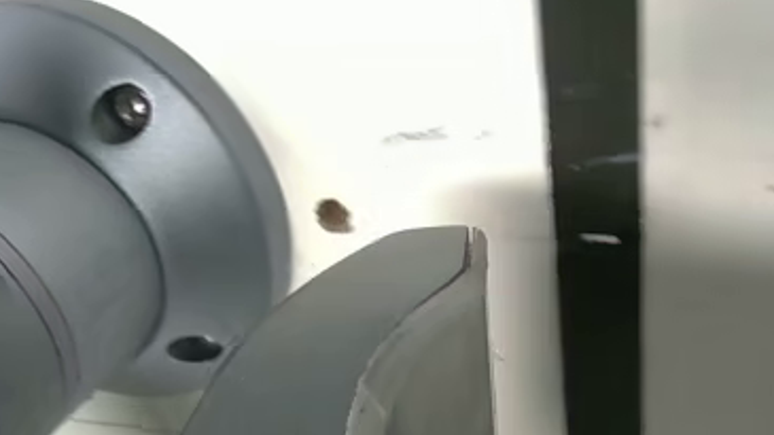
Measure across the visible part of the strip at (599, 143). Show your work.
Physical span ≈ 1.9 cm
Endpoints: (547, 146), (638, 142)
Span in the image = √((638 − 547)² + (146 − 142)²) = 91 px
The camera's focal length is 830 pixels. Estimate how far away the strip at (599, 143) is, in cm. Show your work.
Depth = focal length × physical span ÷ span in the image = 830 × 1.9 ÷ 91 = 17.3 cm
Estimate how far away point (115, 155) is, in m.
0.178
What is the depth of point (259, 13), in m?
0.175
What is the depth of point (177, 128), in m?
0.179
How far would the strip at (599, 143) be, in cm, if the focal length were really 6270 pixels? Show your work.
Depth = focal length × physical span ÷ span in the image = 6270 × 1.9 ÷ 91 = 130.9 cm
